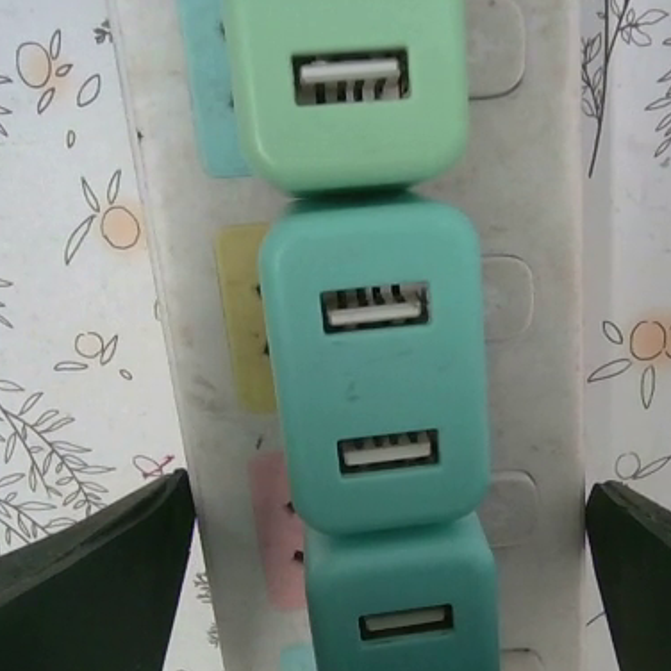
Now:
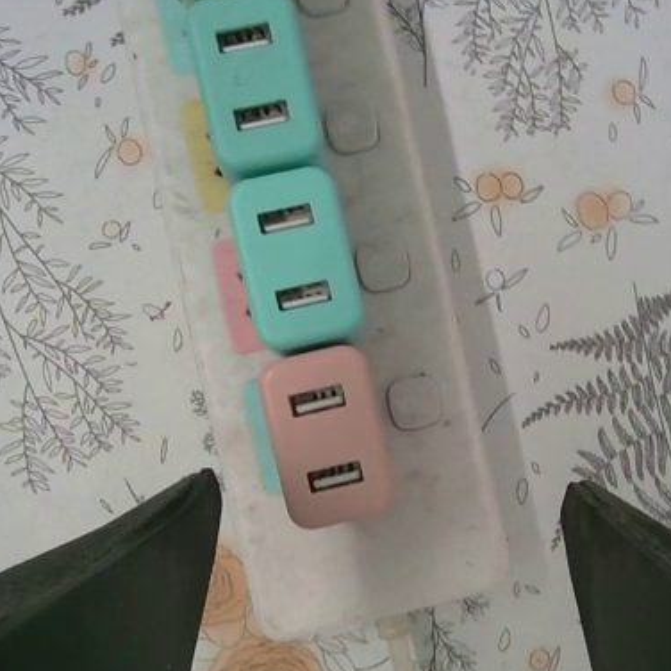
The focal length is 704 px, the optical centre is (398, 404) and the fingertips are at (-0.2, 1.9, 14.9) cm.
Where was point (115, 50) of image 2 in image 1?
[100, 51]
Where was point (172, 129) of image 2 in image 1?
[197, 271]
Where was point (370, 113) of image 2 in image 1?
[525, 284]
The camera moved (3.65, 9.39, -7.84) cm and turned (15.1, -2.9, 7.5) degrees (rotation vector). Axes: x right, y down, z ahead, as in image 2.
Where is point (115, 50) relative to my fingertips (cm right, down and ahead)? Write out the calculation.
Same point in image 1: (100, 51)
Lens distortion: small
Corrected for the turn = (100, 51) rotated by (-15.1, 2.9, -7.5) degrees = (136, 299)
Shift in y = 299 − 50 = 249 px
Pixels from centre = 299 − 404 = -105 px
Depth = (focal length × move down − pixels from centre × move ahead) / shift = (704 × 9.39 − (-105) × (-7.84)) / 249 = (6610.56 − 823.2) / 249 = 5787.36 / 249 = 23.2 cm
Right of the camera ≈ -9.5 cm
Down from the camera ≈ -11.7 cm
From the fingertips = (right, down, depth) − fingertips = (-9.5, -11.7, 23.2) − (-0.2, 1.9, 14.9) = (-9.3, -13.6, 8.3) cm
Is that point where the fingertips would close? no
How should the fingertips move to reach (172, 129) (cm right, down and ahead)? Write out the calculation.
Same point in image 1: (197, 271)
Lens distortion: small
Corrected for the turn = (197, 271) rotated by (-15.1, 2.9, -7.5) degrees = (234, 483)
Shift in y = 483 − 129 = 354 px
Pixels from centre = 483 − 404 = 79 px
Depth = (focal length × move down − pixels from centre × move ahead) / shift = (704 × 9.39 − 79 × (-7.84)) / 354 = (6610.56 − (-619.36)) / 354 = 7229.92 / 354 = 20.4 cm
Right of the camera = (x − centre x) × depth / focal length = (172 − 398) × 20.4 / 704 = -6.5 cm
Down from the camera = (y − centre y) × depth / focal length = (129 − 404) × 20.4 / 704 = -8.0 cm
From the fingertips = (right, down, depth) − fingertips = (-6.5, -8.0, 20.4) − (-0.2, 1.9, 14.9) = (-6.3, -9.9, 5.5) cm
Is that point where the fingertips would close? no
